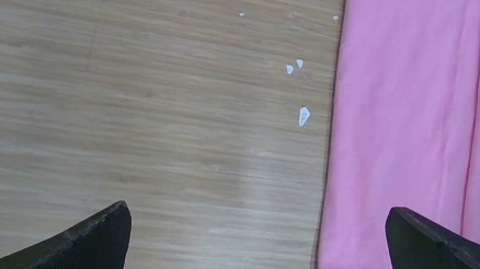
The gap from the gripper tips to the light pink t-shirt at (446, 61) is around 0.313 m.
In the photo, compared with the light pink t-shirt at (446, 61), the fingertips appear lower.
